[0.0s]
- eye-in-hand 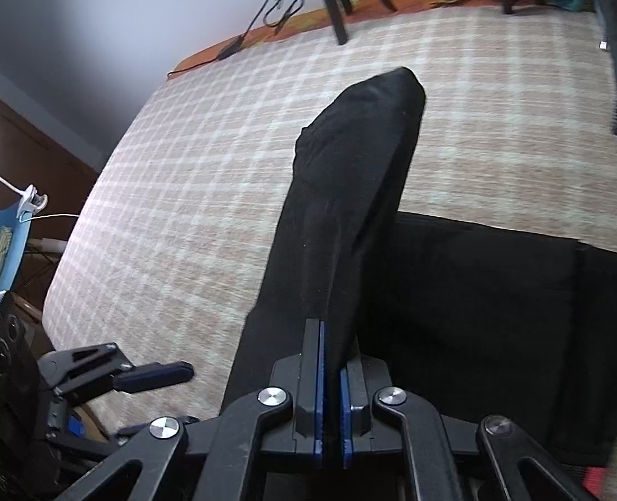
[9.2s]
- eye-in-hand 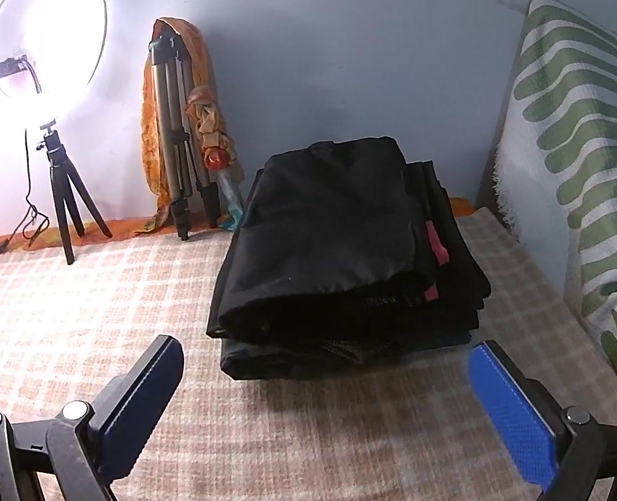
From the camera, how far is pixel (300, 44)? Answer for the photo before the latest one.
around 0.408 meters
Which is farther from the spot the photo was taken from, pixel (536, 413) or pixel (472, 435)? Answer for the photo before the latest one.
pixel (536, 413)
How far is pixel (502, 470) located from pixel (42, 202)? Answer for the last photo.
around 0.733 meters
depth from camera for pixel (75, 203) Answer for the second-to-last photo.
around 1.498 meters
